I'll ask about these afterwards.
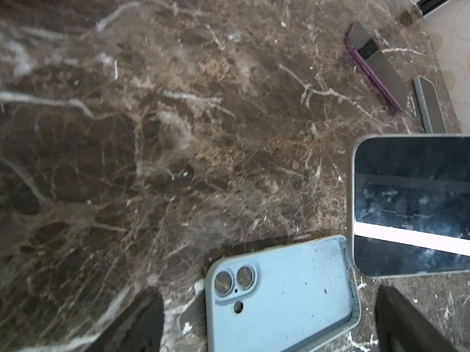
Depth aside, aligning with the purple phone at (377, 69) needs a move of 6.7 inches right and 0.3 inches up.
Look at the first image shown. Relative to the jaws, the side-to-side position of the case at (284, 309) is 0.5 inches right.
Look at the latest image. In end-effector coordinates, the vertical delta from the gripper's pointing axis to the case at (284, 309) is 4.3 inches down.
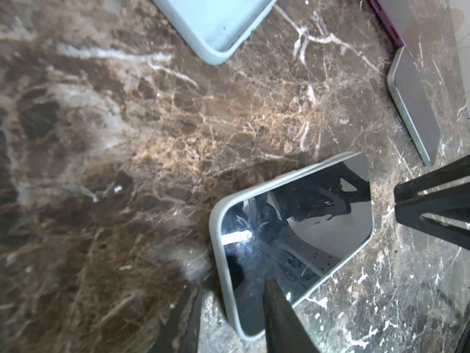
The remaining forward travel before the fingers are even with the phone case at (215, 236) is 0.6 inches.
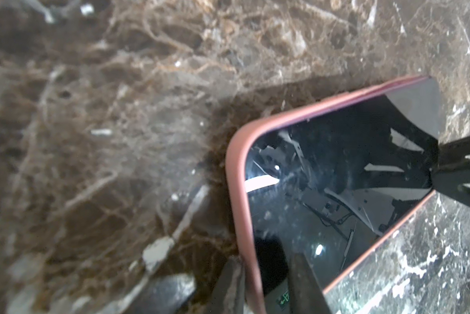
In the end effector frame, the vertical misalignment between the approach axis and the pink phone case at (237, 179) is 1.3 inches up.
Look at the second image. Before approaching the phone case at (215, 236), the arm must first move 0.3 inches left and 0.8 inches up.
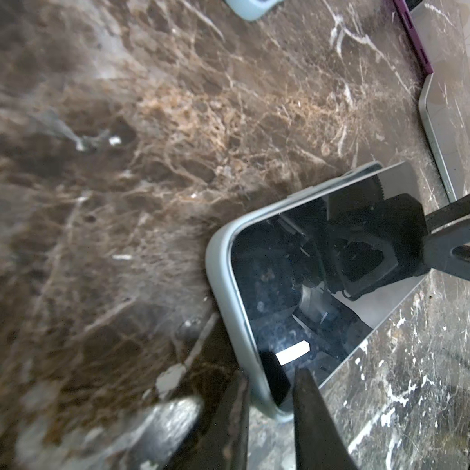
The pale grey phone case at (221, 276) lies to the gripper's left.
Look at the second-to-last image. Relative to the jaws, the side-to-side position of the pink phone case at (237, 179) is 0.3 inches left.
